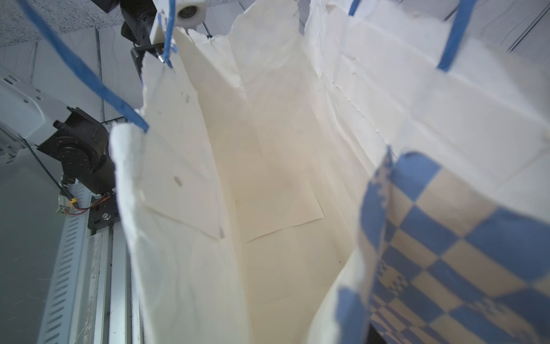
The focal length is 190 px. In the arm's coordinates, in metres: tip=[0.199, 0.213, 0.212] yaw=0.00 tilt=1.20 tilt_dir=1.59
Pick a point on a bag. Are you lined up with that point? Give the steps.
Bag: pixel (276, 112)
Spot straight below the gripper: (280, 340)
Gap right in the picture ≈ 0.002 m
Gap up in the picture ≈ 0.196 m
Picture right, in the arm's axes = (cos(yaw), sin(yaw)) = (cos(0.00), sin(0.00)) = (1.000, 0.000)
Picture up, in the arm's axes = (-sin(yaw), cos(yaw)) = (0.000, 1.000)
Move = gap right * picture right + gap up * picture up = 0.002 * (1.000, 0.000) + 0.196 * (0.000, 1.000) = (0.002, 0.196) m
Goal = tip + move = (0.199, 0.213) + (0.002, 0.196) = (0.201, 0.409) m
Length of the move = sqrt(0.002^2 + 0.196^2) = 0.196 m
Lined up (within 0.02 m)? 0.196 >= 0.02, so no
